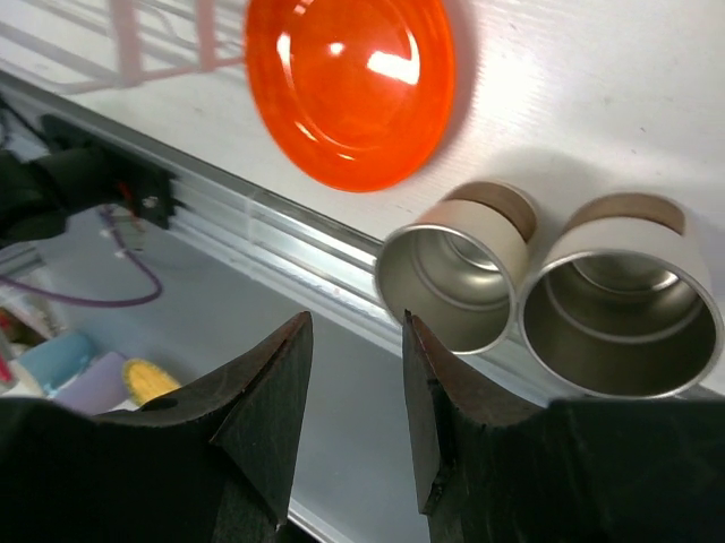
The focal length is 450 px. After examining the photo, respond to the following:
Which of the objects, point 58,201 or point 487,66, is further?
point 58,201

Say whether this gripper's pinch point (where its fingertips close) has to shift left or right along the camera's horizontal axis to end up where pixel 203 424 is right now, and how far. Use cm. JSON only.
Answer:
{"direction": "left", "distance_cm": 1.8}

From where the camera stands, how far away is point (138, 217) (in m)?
0.494

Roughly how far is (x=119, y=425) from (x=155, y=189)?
1.491 feet

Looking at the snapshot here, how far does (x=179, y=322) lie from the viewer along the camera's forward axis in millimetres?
581

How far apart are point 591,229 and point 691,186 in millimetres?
64

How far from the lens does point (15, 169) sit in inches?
15.39

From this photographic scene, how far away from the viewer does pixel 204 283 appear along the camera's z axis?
0.500 metres

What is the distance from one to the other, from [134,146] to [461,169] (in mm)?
341

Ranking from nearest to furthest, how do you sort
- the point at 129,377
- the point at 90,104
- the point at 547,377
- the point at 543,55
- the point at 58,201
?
the point at 543,55
the point at 547,377
the point at 58,201
the point at 90,104
the point at 129,377

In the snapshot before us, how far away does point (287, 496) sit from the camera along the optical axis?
0.110m

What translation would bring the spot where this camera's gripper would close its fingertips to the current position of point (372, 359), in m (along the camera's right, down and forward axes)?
(0.006, 0.065, 0.263)

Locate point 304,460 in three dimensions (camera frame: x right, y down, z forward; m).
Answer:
(-0.089, 0.256, 0.591)

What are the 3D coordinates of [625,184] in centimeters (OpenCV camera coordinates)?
(13.5, -4.5, 23.4)

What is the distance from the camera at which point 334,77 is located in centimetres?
28.5

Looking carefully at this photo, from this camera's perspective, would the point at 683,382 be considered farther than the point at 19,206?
No

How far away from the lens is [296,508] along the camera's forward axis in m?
0.688

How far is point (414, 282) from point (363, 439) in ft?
0.937

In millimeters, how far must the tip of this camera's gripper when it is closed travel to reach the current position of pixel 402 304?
113

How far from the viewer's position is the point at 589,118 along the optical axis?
0.746 ft

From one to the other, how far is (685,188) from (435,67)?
0.469 feet

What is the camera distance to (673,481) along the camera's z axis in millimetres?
30

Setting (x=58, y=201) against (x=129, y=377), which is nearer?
(x=58, y=201)

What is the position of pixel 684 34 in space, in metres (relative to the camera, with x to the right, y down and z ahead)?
(0.138, -0.103, 0.193)

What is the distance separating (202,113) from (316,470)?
453 millimetres

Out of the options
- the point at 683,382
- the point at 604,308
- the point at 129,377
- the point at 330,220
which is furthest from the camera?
the point at 129,377

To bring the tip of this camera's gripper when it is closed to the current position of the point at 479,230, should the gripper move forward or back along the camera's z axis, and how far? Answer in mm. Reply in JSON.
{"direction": "forward", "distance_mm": 62}
